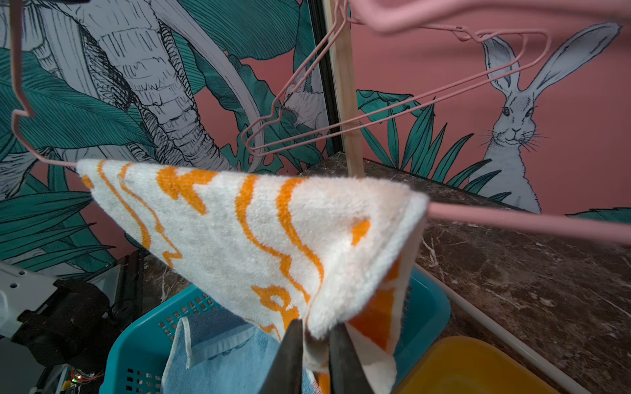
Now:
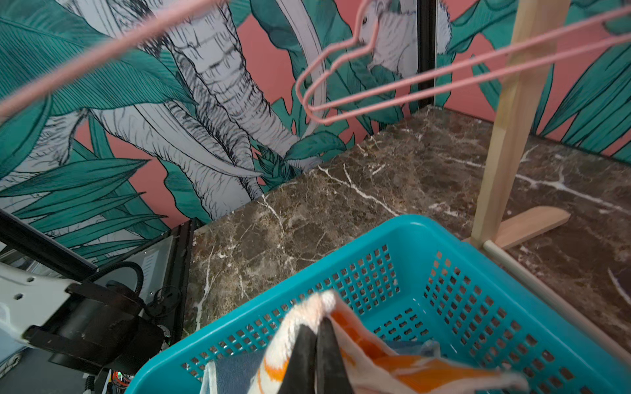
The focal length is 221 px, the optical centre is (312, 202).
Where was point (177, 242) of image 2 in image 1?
[126, 270]
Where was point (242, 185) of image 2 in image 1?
hidden
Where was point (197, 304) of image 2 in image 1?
hidden
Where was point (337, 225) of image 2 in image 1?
hidden
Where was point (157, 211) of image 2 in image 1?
[105, 242]
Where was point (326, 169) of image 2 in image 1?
hidden
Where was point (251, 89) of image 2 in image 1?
[204, 136]
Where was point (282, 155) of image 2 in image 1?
hidden
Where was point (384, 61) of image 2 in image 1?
[305, 121]
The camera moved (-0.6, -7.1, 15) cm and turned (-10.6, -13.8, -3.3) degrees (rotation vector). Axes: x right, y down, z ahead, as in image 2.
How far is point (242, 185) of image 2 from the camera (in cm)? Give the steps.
Same point in image 1: hidden, so can't triangulate
Depth ~ 59.4 cm
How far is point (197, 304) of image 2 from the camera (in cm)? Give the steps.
Same point in image 1: hidden, so can't triangulate
Depth ~ 39.1 cm
